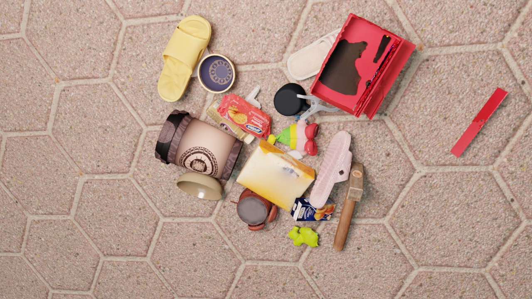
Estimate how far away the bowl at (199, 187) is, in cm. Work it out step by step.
Edge pixels: (177, 180), (222, 193)
True size parallel to the image plane: about 15.2 cm
Size in the image = sqrt((222 - 177)^2 + (193 - 180)^2) = 47 px
Focal length: about 380 px
Distance = focal length * true size / size in the image = 380 * 15.2 / 47 = 122.9 cm
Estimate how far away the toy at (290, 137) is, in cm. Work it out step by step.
Edge pixels: (267, 141), (315, 142)
True size parallel to the image plane: about 14.0 cm
Size in the image = sqrt((315 - 267)^2 + (142 - 141)^2) = 48 px
Distance = focal length * true size / size in the image = 380 * 14.0 / 48 = 110.8 cm
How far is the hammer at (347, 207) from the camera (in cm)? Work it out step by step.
Edge pixels: (360, 163), (339, 251)
True size parallel to the image plane: about 27.4 cm
Size in the image = sqrt((360 - 339)^2 + (251 - 163)^2) = 90 px
Distance = focal length * true size / size in the image = 380 * 27.4 / 90 = 115.7 cm
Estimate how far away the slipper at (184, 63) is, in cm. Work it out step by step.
Edge pixels: (201, 16), (161, 97)
True size parallel to the image plane: about 25.5 cm
Size in the image = sqrt((201 - 161)^2 + (97 - 16)^2) = 90 px
Distance = focal length * true size / size in the image = 380 * 25.5 / 90 = 107.7 cm
